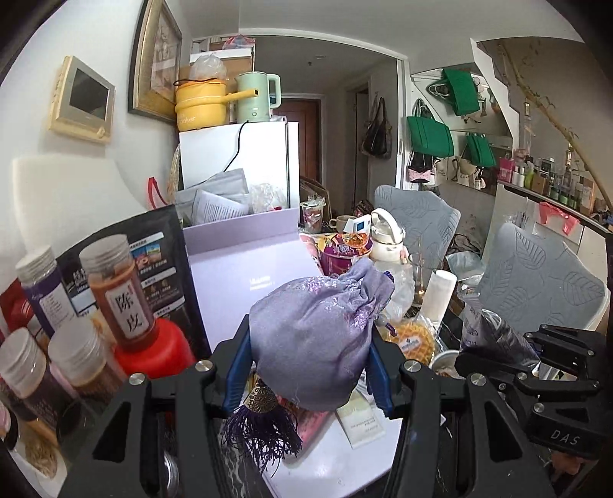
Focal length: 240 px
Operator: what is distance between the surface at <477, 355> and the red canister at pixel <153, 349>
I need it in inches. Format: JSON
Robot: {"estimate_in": 11.5}
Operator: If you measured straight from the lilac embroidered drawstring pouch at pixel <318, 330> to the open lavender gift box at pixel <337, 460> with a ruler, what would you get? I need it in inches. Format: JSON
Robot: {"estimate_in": 10.6}
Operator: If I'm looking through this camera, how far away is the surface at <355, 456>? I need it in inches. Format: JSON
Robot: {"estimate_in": 8.7}
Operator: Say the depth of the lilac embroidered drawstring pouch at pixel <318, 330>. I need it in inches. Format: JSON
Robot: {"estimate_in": 3.4}
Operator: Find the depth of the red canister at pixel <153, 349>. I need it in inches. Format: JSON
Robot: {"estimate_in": 8.2}
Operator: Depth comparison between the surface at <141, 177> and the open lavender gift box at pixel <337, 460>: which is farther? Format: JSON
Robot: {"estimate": "surface at <141, 177>"}
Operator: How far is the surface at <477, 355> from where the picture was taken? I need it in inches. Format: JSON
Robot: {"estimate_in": 4.0}
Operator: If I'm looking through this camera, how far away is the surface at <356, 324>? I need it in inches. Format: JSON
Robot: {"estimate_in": 3.6}
